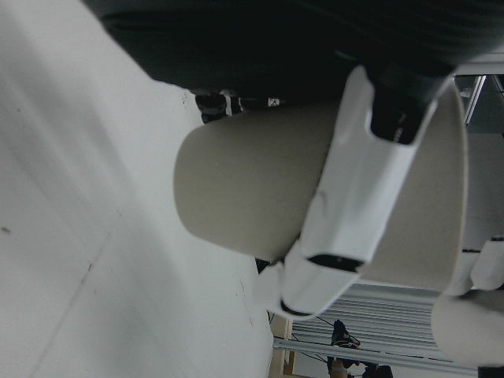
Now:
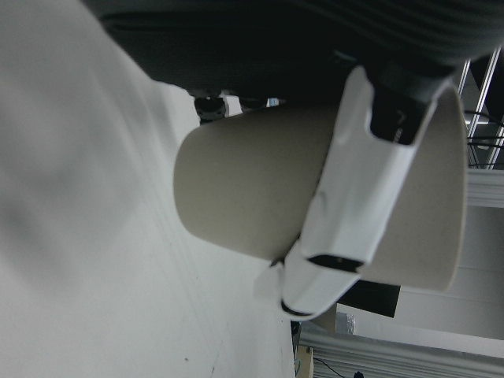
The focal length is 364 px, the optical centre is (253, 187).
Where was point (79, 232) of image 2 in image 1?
out of view
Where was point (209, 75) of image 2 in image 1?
on the gripper
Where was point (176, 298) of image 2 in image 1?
out of view
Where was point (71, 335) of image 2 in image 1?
out of view
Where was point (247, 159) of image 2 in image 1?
moved
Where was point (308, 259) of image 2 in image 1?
on the gripper
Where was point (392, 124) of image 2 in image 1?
on the gripper
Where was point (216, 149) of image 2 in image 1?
moved
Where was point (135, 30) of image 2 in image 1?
on the gripper
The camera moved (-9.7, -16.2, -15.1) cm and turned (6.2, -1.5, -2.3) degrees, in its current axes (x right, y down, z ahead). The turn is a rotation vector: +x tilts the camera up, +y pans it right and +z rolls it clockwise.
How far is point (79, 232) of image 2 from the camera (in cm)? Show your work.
In image 1: out of view, so can't triangulate
Depth by eye ≈ 21.0 cm
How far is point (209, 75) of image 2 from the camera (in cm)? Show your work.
In image 1: it moves with the camera, so can't triangulate
Depth by eye ≈ 9.5 cm
